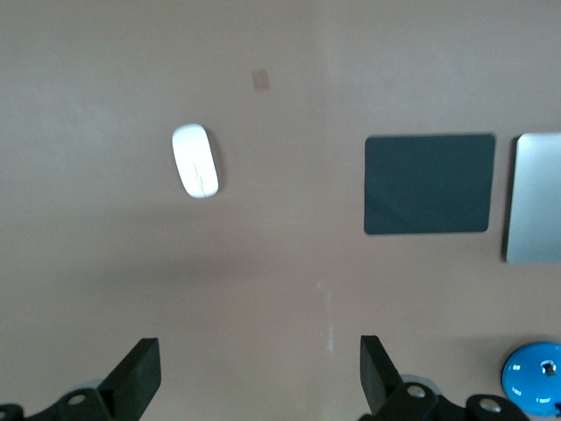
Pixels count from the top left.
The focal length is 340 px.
### Please tell me the depth of the spot at pixel column 421, row 229 as seen from the camera. (Unit: centimetres) A rough figure will do.
56 cm

### Tell me the distance between the camera and the spot at pixel column 277, row 256. (Unit: centimetres) A rough figure will do.
58 cm

### More than 30 cm between the camera and the spot at pixel column 487, row 290? Yes or no?
yes

### depth of the spot at pixel column 266, row 338
(Unit: centimetres) A rough figure will do.
62 cm

### Please report the distance between the lens and the spot at pixel column 443, row 393. (Unit: centimetres) A rough figure will do.
63 cm

